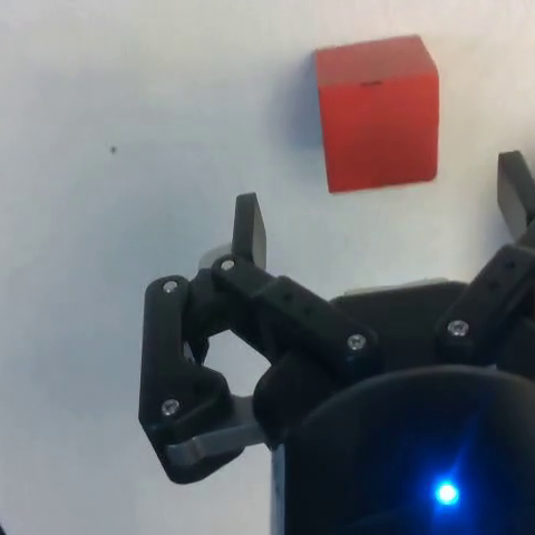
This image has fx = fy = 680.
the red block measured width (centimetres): 4.9
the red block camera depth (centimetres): 28.0
